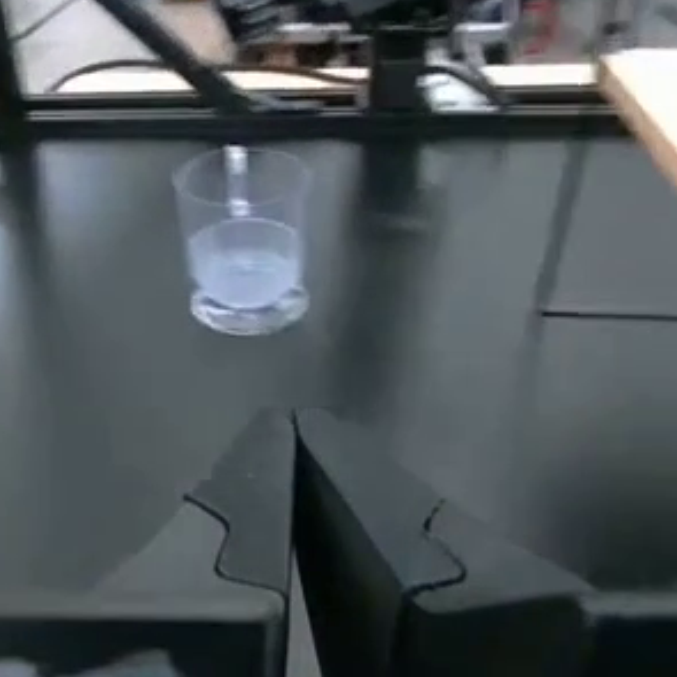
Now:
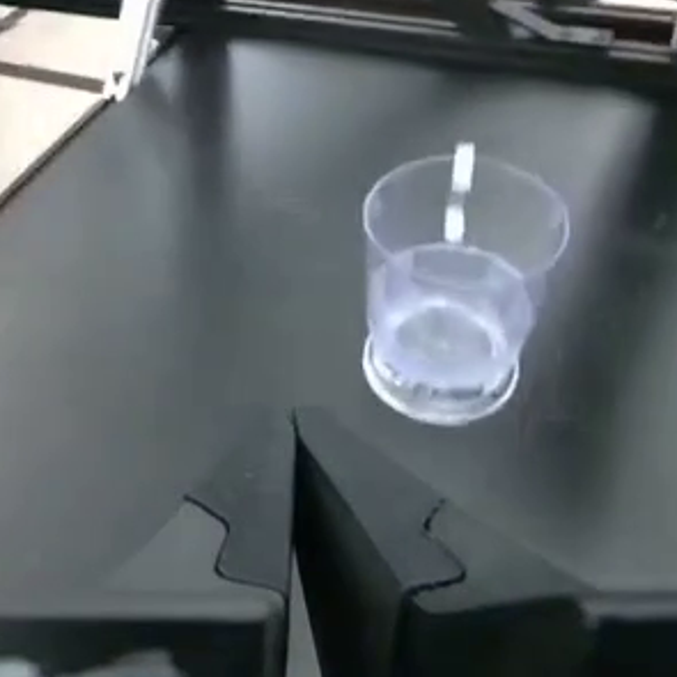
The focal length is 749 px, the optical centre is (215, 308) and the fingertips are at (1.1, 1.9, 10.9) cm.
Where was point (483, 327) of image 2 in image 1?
[271, 271]
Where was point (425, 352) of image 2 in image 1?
[236, 283]
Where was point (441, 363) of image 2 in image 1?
[249, 290]
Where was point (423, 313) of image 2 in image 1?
[230, 268]
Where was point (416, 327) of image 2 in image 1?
[228, 276]
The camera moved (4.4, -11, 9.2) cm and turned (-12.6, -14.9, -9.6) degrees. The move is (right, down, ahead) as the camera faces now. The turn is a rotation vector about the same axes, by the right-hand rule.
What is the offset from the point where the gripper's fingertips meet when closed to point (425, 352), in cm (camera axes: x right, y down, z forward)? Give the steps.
Same point in image 1: (236, 283)
Lens distortion: small
With the camera's turn undone = (236, 283) rotated by (12.6, 14.9, 9.6) degrees = (460, 131)
Parallax in y = 131 - 352 = -221 px
Pixels from centre = 131 - 308 = -177 px
Depth = (focal length * move down - pixels from centre * move ahead) / parallax = (749 * (-11) - (-177) * 9.2) / (-221) = (-8239 - (-1628.4)) / (-221) = -6610.6 / (-221) = 29.9 cm
Right of the camera = (x - centre x) * depth / focal length = (425 - 215) * 29.9 / 749 = 8.4 cm
Down from the camera = (y - centre y) * depth / focal length = (352 - 308) * 29.9 / 749 = 1.8 cm
From the fingertips = (right, down, depth) - fingertips = (8.4, 1.8, 29.9) - (1.1, 1.9, 10.9) = (7.3, -0.1, 19.0) cm
If I closed now, would that point be between the fingertips? no
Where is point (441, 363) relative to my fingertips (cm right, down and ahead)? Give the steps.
Same point in image 1: (249, 290)
Lens distortion: small
With the camera's turn undone = (249, 290) rotated by (12.6, 14.9, 9.6) degrees = (473, 140)
Parallax in y = 140 - 363 = -223 px
Pixels from centre = 140 - 308 = -168 px
Depth = (focal length * move down - pixels from centre * move ahead) / parallax = (749 * (-11) - (-168) * 9.2) / (-223) = (-8239 - (-1545.6)) / (-223) = -6693.4 / (-223) = 30.0 cm
Right of the camera = (x - centre x) * depth / focal length = (441 - 215) * 30.0 / 749 = 9.1 cm
Down from the camera = (y - centre y) * depth / focal length = (363 - 308) * 30.0 / 749 = 2.2 cm
From the fingertips = (right, down, depth) - fingertips = (9.1, 2.2, 30.0) - (1.1, 1.9, 10.9) = (8.0, 0.3, 19.1) cm
If I closed now, would that point be between the fingertips? no
